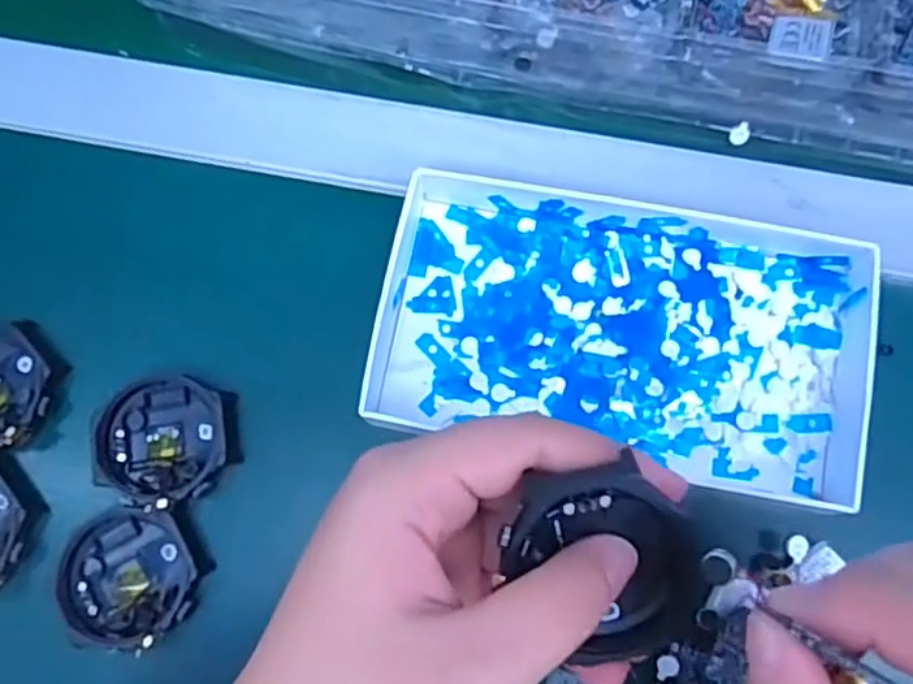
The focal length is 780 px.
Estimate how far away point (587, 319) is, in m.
0.280
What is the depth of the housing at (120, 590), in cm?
28.7
